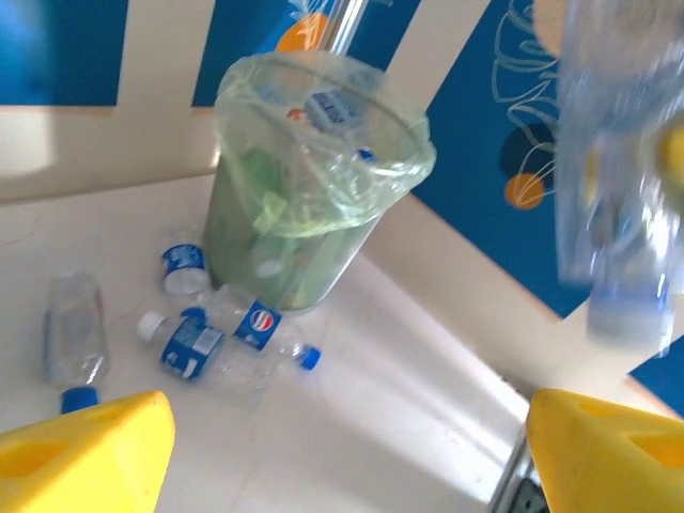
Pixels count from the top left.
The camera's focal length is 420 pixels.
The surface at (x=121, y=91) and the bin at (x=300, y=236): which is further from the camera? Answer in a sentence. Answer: Checking the surface at (x=121, y=91) against the bin at (x=300, y=236), the farther from the camera turns out to be the surface at (x=121, y=91).
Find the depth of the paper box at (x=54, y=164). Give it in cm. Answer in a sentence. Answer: I'd need a view that shows the paper box, and this one doesn't.
